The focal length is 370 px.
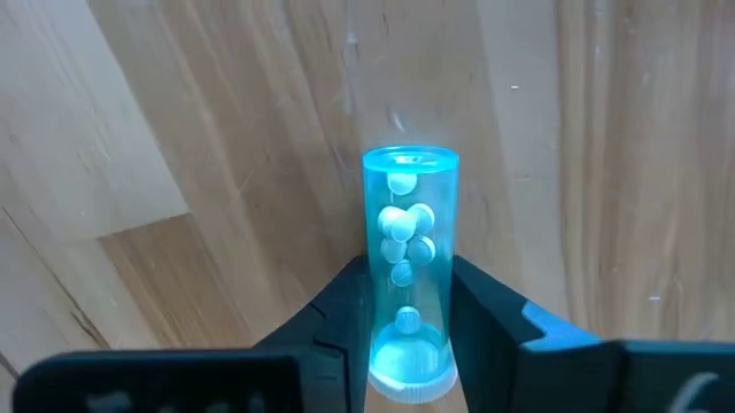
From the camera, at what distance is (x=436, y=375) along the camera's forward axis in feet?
0.32

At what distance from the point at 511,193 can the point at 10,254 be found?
154mm

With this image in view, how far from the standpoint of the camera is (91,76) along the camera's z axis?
95mm

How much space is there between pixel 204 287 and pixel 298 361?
3.84 inches

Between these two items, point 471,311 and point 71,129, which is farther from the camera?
point 71,129

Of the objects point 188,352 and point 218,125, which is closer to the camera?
point 188,352

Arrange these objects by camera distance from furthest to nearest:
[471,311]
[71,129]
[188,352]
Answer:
[71,129] → [471,311] → [188,352]

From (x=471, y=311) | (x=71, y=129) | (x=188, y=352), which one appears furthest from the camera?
(x=71, y=129)

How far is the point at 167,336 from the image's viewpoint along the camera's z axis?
127 mm

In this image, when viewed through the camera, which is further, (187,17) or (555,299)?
(555,299)

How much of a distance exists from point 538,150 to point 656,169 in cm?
3.4

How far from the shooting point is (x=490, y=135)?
3.88 inches

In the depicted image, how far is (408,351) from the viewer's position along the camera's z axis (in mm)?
96

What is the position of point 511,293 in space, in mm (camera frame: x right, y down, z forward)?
(29, 18, 79)

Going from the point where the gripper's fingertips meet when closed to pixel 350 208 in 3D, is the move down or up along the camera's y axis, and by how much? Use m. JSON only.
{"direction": "up", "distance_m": 0.018}

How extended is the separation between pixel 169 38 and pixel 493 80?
0.08 m

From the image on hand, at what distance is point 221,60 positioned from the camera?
0.09m

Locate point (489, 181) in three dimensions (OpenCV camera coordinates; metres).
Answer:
(0.032, -0.007, 0.103)

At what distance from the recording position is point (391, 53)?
91 mm

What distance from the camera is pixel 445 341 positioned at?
0.10 metres

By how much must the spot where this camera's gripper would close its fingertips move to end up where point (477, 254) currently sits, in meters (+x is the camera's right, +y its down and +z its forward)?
(0.020, -0.004, 0.003)

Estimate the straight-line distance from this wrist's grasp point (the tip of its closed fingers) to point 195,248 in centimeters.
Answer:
6.6

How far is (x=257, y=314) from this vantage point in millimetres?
123

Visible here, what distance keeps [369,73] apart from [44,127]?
9.0 cm

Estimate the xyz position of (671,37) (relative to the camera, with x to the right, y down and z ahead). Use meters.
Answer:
(0.071, -0.041, 0.089)

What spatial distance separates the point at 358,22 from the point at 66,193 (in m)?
0.10

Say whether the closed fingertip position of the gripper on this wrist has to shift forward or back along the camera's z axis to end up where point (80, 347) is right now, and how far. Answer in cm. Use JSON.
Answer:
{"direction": "forward", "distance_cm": 2.0}
